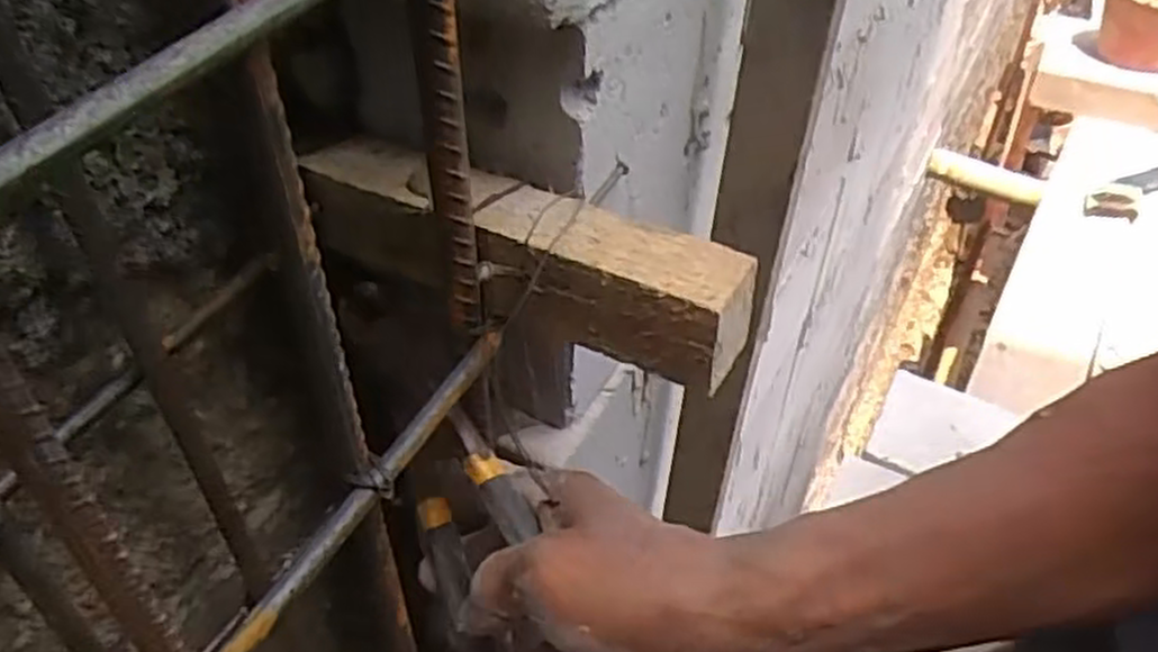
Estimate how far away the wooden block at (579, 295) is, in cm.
31.8
